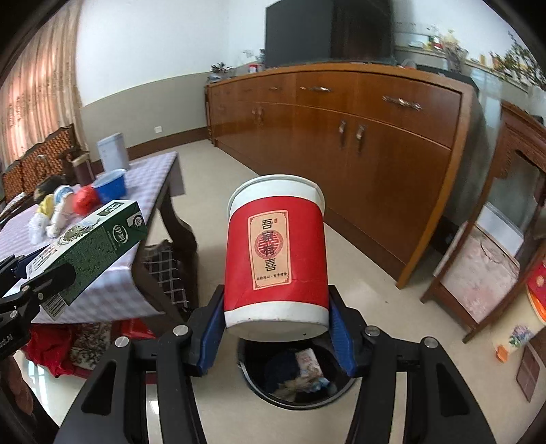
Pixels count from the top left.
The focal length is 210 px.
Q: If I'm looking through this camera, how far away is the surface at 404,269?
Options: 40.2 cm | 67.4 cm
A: 67.4 cm
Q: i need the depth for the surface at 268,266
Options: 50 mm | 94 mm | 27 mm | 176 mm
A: 94 mm
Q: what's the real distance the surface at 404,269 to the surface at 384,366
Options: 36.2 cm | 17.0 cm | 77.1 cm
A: 77.1 cm
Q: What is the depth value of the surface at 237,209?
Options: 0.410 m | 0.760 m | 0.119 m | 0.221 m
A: 0.119 m
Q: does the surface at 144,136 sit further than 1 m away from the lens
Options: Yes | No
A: Yes
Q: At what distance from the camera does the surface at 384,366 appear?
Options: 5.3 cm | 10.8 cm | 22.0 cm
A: 5.3 cm
